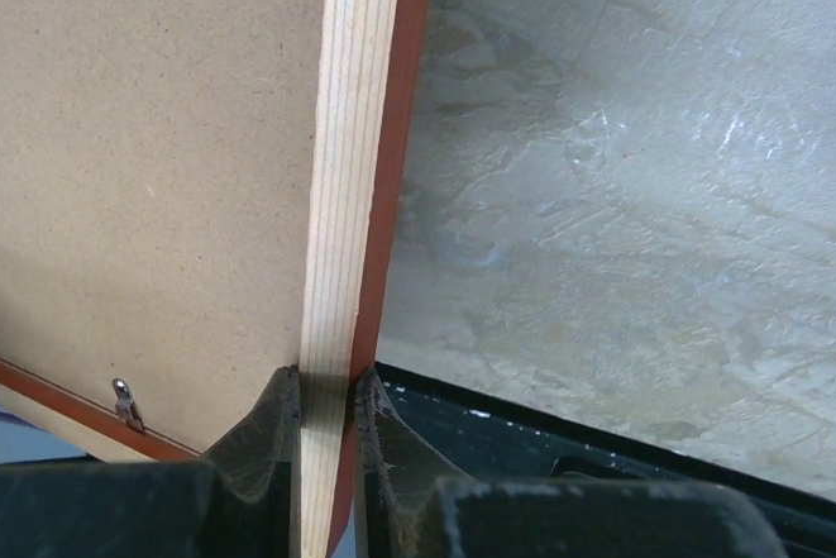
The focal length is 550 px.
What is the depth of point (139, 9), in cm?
12.8
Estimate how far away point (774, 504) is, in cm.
24.4
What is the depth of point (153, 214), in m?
0.151
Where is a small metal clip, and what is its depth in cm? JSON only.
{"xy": [128, 411], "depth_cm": 19.4}
